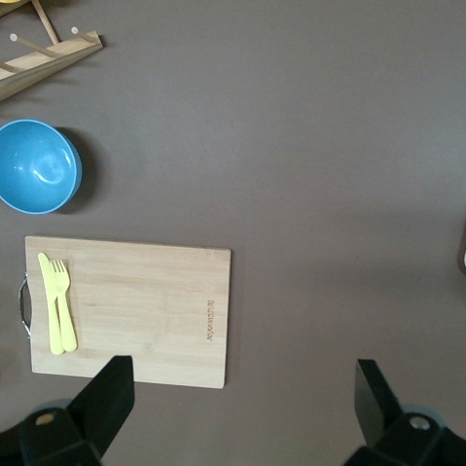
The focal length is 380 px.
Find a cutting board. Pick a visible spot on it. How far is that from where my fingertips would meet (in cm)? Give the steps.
Where the fingertips would meet: pixel (244, 380), depth: about 16.4 cm
Cutting board: pixel (147, 302), depth: about 61.4 cm
Forward = object depth - fingertip depth = 61.4 - 16.4 = 45.0 cm
Right of the fingertips: about -18.7 cm
Down from the fingertips: about 4.3 cm
Distance = sqrt(forward^2 + right^2 + down^2) = sqrt(45.0^2 + (-18.7)^2 + 4.3^2) = 48.9 cm
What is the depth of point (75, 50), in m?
0.54
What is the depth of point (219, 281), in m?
0.60
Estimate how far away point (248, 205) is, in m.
0.59
